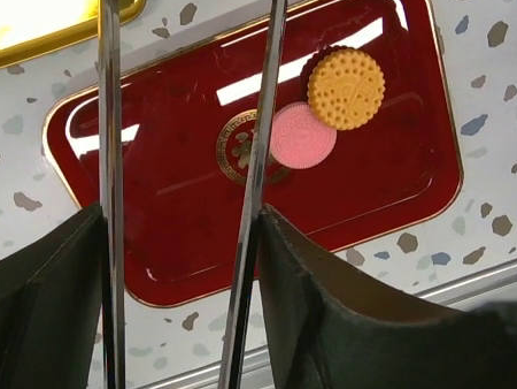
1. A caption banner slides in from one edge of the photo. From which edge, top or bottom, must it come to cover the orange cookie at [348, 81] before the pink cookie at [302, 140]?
Top.
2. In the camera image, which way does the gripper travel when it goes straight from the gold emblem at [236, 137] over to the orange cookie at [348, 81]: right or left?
Right.
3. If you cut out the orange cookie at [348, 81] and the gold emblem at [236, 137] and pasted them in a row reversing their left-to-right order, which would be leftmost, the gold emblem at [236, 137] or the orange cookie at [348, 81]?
The orange cookie.
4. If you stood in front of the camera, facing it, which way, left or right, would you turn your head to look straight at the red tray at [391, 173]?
Left.
